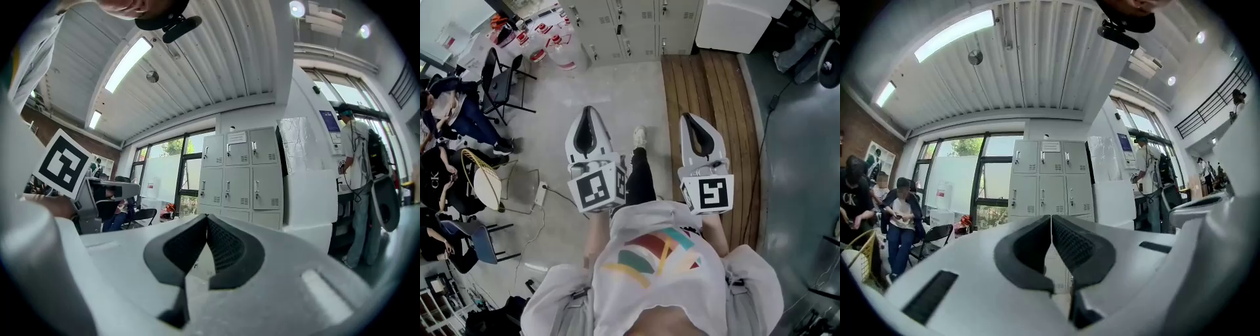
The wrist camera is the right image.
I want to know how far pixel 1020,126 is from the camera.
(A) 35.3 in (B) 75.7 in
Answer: B
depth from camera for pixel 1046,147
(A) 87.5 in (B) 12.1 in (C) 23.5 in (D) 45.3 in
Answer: D
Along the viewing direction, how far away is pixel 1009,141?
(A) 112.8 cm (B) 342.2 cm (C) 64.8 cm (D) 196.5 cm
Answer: D
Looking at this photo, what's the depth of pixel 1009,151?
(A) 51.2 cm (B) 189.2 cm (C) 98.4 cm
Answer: B
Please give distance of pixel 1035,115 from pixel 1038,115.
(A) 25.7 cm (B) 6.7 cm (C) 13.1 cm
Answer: B
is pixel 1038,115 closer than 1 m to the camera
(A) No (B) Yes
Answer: A
